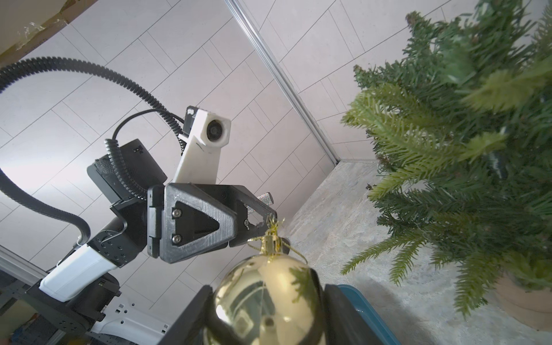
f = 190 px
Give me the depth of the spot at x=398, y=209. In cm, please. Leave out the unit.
25.8

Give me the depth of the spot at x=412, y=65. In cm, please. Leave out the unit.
16.7

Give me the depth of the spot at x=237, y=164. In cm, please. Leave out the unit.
79.7

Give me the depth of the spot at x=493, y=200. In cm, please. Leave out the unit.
18.4

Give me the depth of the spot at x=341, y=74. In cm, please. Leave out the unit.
57.9

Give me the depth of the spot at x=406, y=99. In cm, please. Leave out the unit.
16.3

